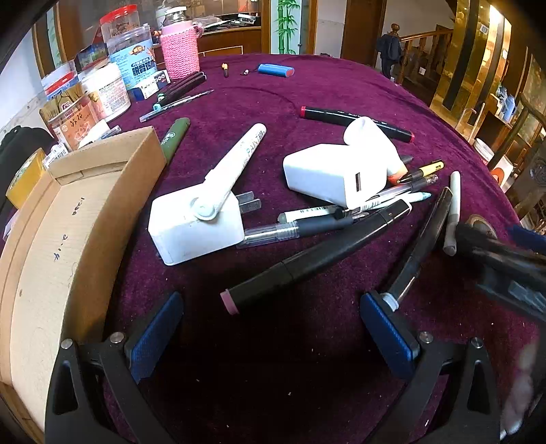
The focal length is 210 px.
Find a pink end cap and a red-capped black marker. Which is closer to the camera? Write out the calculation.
Pink end cap: pixel (230, 302), depth ≈ 9.8 cm
Red-capped black marker: pixel (327, 115), depth ≈ 21.0 cm
Comparison: 9.8 < 21.0
Closer: pink end cap
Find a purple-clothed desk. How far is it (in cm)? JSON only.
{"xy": [307, 375], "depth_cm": 8.8}
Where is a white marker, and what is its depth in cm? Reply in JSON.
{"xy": [235, 160], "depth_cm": 12.4}
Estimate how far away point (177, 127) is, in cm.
19.5
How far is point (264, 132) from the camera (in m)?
0.186
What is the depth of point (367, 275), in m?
0.119
